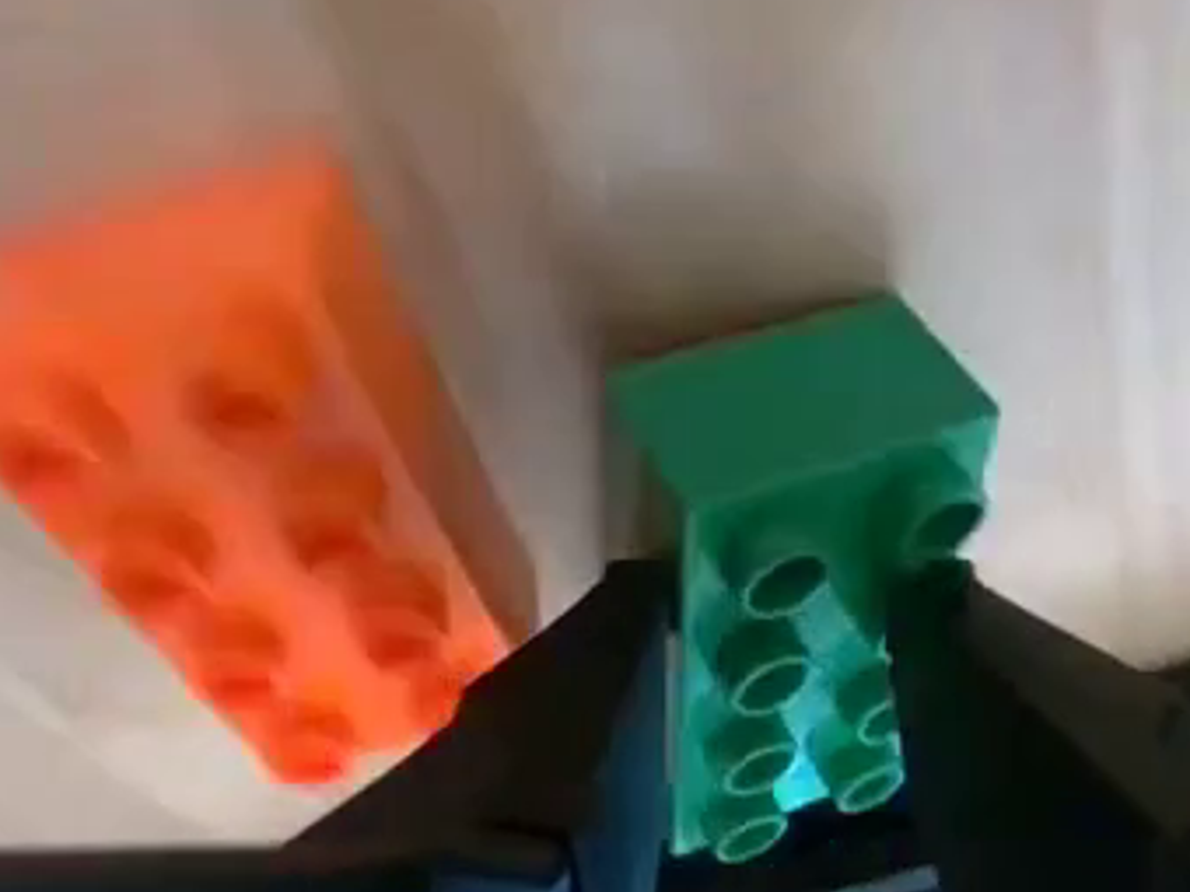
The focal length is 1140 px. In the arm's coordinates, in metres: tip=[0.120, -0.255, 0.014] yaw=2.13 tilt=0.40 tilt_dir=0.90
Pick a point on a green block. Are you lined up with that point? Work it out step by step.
Green block: pixel (792, 599)
Spot straight below the gripper: (774, 604)
Offset right in the image: about 0.001 m
Offset up in the image: about 0.007 m
Image right, in the arm's axes = (cos(yaw), sin(yaw)) = (cos(2.13), sin(2.13)) = (-0.531, 0.848)
Image up, in the arm's axes = (-sin(yaw), cos(yaw)) = (-0.848, -0.531)
Move = offset right * image right + offset up * image up = 0.001 * (-0.531, 0.848) + 0.007 * (-0.848, -0.531) = (-0.006, -0.003) m
New position = tip + move = (0.120, -0.255) + (-0.006, -0.003) = (0.114, -0.258) m
Distance to move = sqrt((-0.006)^2 + (-0.003)^2) = 0.007 m
Lined up (within 0.02 m)? 0.007 < 0.02, so yes
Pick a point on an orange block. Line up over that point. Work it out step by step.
Orange block: pixel (208, 459)
Spot straight below the gripper: (774, 604)
Offset right in the image: about -0.047 m
Offset up in the image: about 0.023 m
Image right, in the arm's axes = (cos(yaw), sin(yaw)) = (cos(2.13), sin(2.13)) = (-0.531, 0.848)
Image up, in the arm's axes = (-sin(yaw), cos(yaw)) = (-0.848, -0.531)
Move = offset right * image right + offset up * image up = -0.047 * (-0.531, 0.848) + 0.023 * (-0.848, -0.531) = (0.005, -0.052) m
New position = tip + move = (0.120, -0.255) + (0.005, -0.052) = (0.125, -0.307) m
Distance to move = sqrt(0.005^2 + (-0.052)^2) = 0.052 m
Lined up before moving (within 0.02 m)? 0.052 >= 0.02, so no
